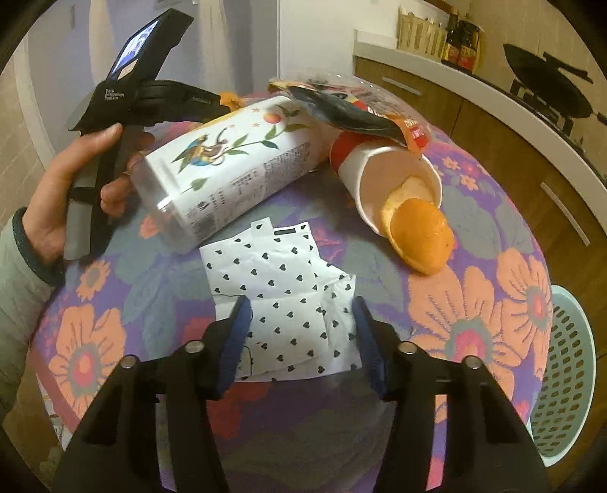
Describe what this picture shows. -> A gripper's two dark fingers reach toward objects on a table in a kitchen, while a person's hand holds a black and grey device at the left.
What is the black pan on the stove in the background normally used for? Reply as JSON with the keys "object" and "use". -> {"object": "black pan", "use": "cooking food"}
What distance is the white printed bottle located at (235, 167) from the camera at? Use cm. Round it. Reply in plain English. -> Roughly 12 cm.
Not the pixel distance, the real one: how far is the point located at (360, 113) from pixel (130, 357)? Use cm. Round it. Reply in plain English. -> They're about 15 cm apart.
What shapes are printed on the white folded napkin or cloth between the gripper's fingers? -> Small black hearts
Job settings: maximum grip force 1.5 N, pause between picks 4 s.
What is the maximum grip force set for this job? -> 1.5 N
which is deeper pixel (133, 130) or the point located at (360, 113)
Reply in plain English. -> pixel (133, 130)
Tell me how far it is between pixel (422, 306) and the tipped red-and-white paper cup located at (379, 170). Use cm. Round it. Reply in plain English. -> Somewhere around 8 cm.
